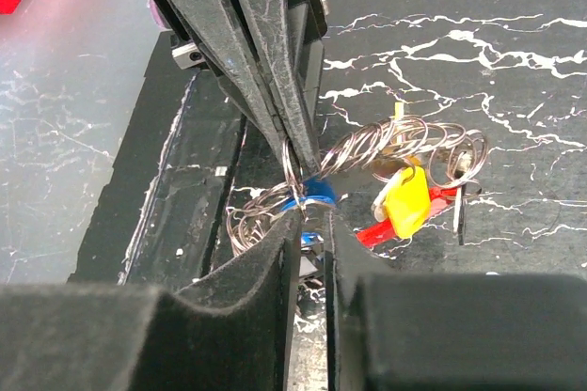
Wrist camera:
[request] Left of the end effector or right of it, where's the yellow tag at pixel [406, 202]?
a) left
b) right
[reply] b
